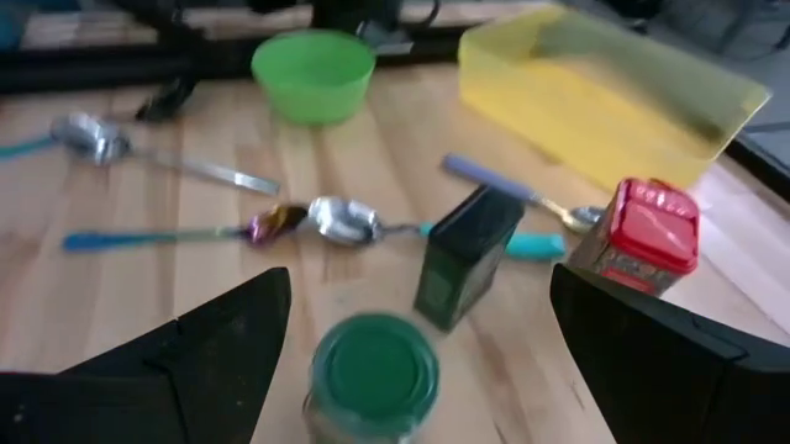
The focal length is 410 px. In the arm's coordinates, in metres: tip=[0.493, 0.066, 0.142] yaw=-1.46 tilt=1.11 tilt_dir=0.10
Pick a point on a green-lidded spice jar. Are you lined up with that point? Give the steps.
Green-lidded spice jar: pixel (374, 368)
Where the gripper would land if lowered straight down: (420, 361)
Gap right in the picture ≈ -0.015 m
Gap up in the picture ≈ -0.003 m
Picture right, in the arm's axes = (cos(yaw), sin(yaw)) = (cos(-1.46), sin(-1.46)) = (0.111, -0.994)
Picture up, in the arm's axes = (-sin(yaw), cos(yaw)) = (0.994, 0.111)
Move = gap right × picture right + gap up × picture up = -0.015 × (0.111, -0.994) + (-0.003) × (0.994, 0.111) = (-0.005, 0.015) m
Goal = tip + move = (0.493, 0.066) + (-0.005, 0.015) = (0.488, 0.081) m
Length of the move = √((-0.005)² + 0.015²) = 0.016 m
Lined up (within 0.02 m)? 0.016 < 0.02, so yes
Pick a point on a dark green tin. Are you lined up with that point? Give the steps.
Dark green tin: pixel (463, 267)
Where the gripper would land if lowered straight down: (420, 361)
Gap right in the picture ≈ 0.029 m
Gap up in the picture ≈ 0.067 m
Picture right, in the arm's axes = (cos(yaw), sin(yaw)) = (cos(-1.46), sin(-1.46)) = (0.111, -0.994)
Picture up, in the arm's axes = (-sin(yaw), cos(yaw)) = (0.994, 0.111)
Move = gap right × picture right + gap up × picture up = 0.029 × (0.111, -0.994) + 0.067 × (0.994, 0.111) = (0.070, -0.021) m
Goal = tip + move = (0.493, 0.066) + (0.070, -0.021) = (0.563, 0.045) m
Length of the move = √(0.070² + (-0.021)²) = 0.073 m
Lined up (within 0.02 m)? 0.073 ≥ 0.02, so no
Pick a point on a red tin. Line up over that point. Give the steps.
Red tin: pixel (642, 241)
Where the gripper would land if lowered straight down: (420, 361)
Gap right in the picture ≈ 0.131 m
Gap up in the picture ≈ 0.085 m
Picture right, in the arm's axes = (cos(yaw), sin(yaw)) = (cos(-1.46), sin(-1.46)) = (0.111, -0.994)
Picture up, in the arm's axes = (-sin(yaw), cos(yaw)) = (0.994, 0.111)
Move = gap right × picture right + gap up × picture up = 0.131 × (0.111, -0.994) + 0.085 × (0.994, 0.111) = (0.099, -0.121) m
Goal = tip + move = (0.493, 0.066) + (0.099, -0.121) = (0.592, -0.055) m
Length of the move = √(0.099² + (-0.121)²) = 0.156 m
Lined up before moving (within 0.02 m)? 0.156 ≥ 0.02, so no
